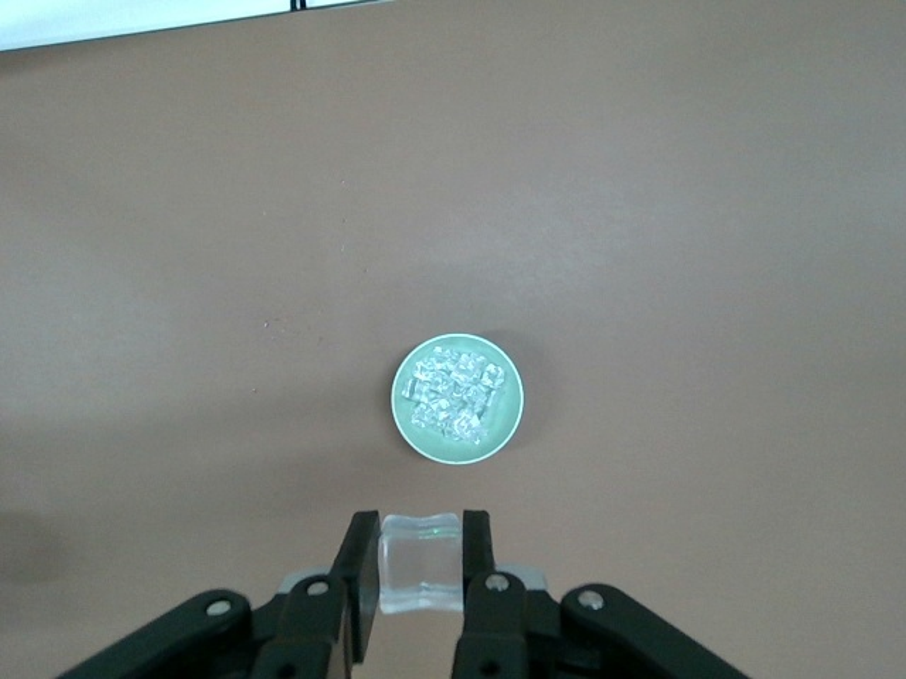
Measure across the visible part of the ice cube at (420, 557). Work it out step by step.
Physical size ≈ 2.7 cm
Endpoints: (419, 516), (422, 609)
Size in the image = √((422 − 419)² + (609 − 516)²) = 93 px
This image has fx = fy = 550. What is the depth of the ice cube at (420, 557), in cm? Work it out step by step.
Depth = focal length × physical size ÷ size in the image = 550 × 2.7 ÷ 93 = 16.0 cm
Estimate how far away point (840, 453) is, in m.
0.617
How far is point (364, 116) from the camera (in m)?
0.595
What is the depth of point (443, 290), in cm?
60.5
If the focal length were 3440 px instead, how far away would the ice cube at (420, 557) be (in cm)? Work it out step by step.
Depth = focal length × physical size ÷ size in the image = 3440 × 2.7 ÷ 93 = 99.9 cm
